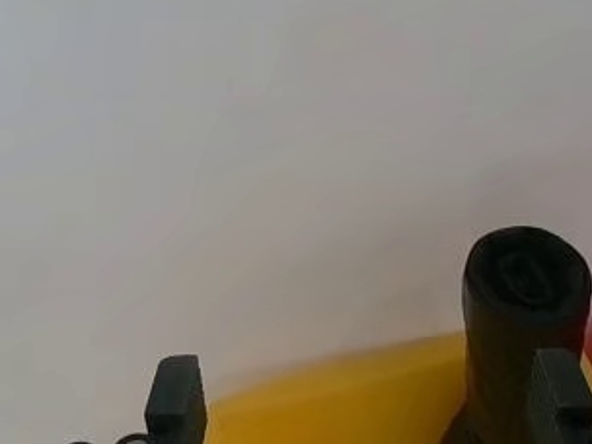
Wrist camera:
**Question:** In this picture, how far from the camera is pixel (207,242)? Measure in m.
**Answer:** 0.32

**Question:** Between pixel (376,219) and pixel (277,133), how far is it? Measure in m.
**Answer:** 0.06

**Question:** Find the distance between pixel (376,219) and the camera. Measure in m.
**Answer:** 0.32

**Question:** distance camera pixel (423,328)
Measure in m.
**Answer:** 0.37

**Question:** Pick the farther one: pixel (277,133) or pixel (374,279).
**Answer:** pixel (374,279)

**Question:** At what distance from the camera does pixel (341,187) appear? Measure in m.
**Answer:** 0.31

**Question:** Camera-to-pixel (39,304) range? Measure in m.
**Answer:** 0.33

